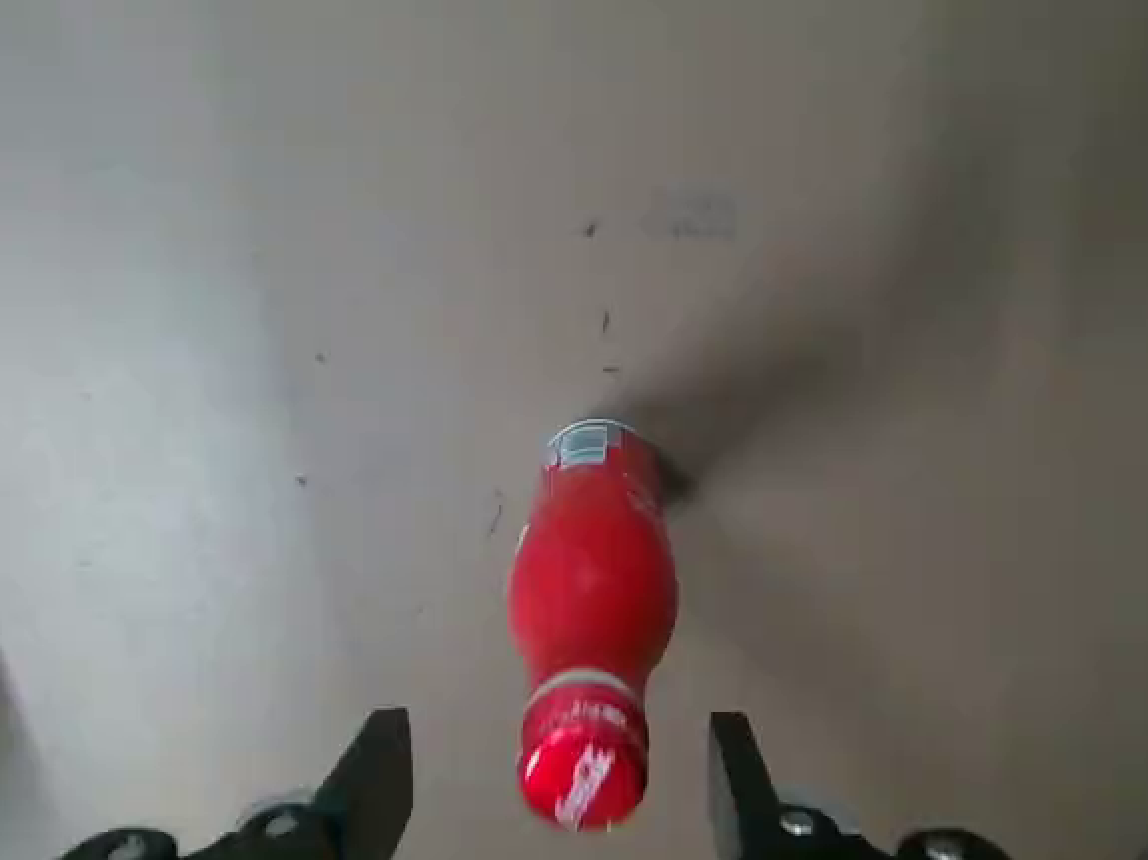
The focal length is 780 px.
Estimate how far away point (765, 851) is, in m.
0.098
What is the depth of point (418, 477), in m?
0.332
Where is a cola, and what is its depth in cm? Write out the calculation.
Position in the image: (593, 587)
Edges: (510, 625), (673, 625)
Span in pixels = 673 - 510 = 163 px
True span ≈ 4.3 cm
Distance = focal length * true span / span in pixels = 780 * 4.3 / 163 = 20.6 cm
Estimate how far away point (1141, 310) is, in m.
0.303
